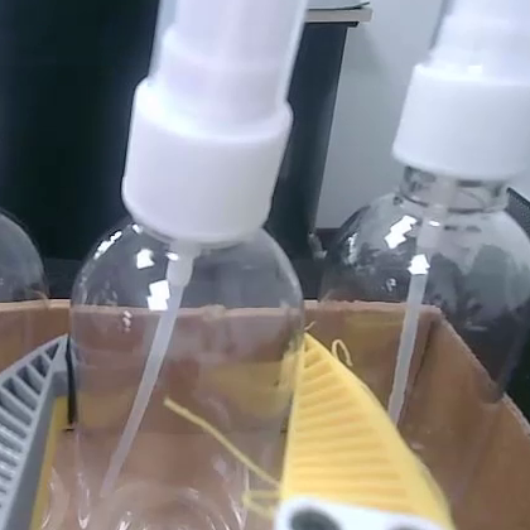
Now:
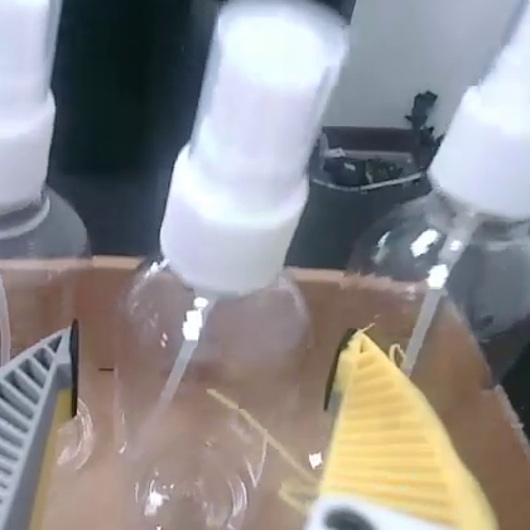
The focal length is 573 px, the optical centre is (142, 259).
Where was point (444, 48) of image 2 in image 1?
hidden
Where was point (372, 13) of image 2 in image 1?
[348, 113]
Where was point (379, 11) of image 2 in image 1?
[354, 111]
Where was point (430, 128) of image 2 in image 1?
hidden
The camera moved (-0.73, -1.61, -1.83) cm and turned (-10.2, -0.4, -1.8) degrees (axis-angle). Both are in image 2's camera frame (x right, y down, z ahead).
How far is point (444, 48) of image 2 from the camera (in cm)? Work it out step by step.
Same point in image 1: hidden, so can't triangulate
Estimated depth ~ 147.4 cm
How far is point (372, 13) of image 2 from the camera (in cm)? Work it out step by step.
Same point in image 1: (348, 113)
Lens distortion: small
Corrected for the turn = (348, 113) rotated by (10.2, 0.4, 1.8) degrees = (372, 5)
Parallax in y = 5 - 13 = -8 px, too small to triangulate
Estimated depth ~ 147.7 cm
